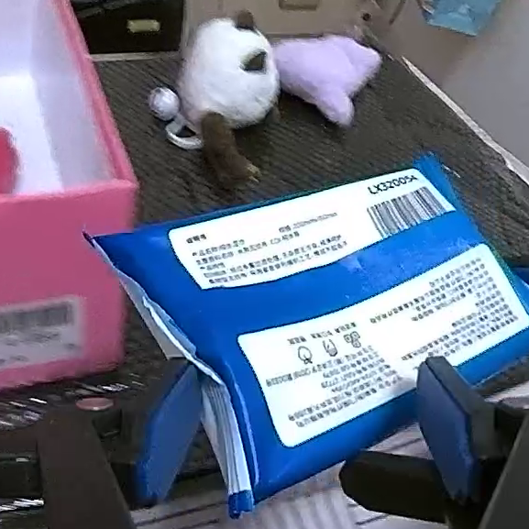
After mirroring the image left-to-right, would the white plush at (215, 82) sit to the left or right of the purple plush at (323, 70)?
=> right
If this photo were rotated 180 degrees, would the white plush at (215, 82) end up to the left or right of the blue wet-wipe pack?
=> right
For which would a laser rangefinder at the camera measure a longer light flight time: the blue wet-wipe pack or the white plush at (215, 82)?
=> the white plush
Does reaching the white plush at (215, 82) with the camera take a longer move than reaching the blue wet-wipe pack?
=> yes
